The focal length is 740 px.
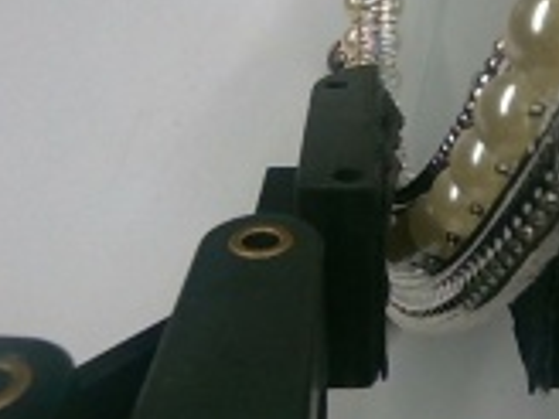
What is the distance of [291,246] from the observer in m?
0.08

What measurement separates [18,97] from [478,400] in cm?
14.3

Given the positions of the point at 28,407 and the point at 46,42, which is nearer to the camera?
the point at 28,407

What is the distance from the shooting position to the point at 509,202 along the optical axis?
0.256 feet

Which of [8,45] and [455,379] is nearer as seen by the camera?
[455,379]

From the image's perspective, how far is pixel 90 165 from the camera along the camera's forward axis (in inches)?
7.35

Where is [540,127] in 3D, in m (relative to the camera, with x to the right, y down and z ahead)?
(0.026, -0.008, 0.071)

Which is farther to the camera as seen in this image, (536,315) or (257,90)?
(257,90)

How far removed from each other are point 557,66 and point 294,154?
0.10 m

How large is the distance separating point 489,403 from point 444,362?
11mm

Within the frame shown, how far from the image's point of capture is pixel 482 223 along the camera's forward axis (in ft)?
0.27

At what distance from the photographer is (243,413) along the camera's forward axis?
0.06m

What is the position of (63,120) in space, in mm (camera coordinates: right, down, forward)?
(-54, -23, 197)

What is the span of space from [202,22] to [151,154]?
43 millimetres

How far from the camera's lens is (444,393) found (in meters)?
0.13

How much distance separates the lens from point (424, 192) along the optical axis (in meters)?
0.09

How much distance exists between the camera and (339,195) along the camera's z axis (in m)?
0.08
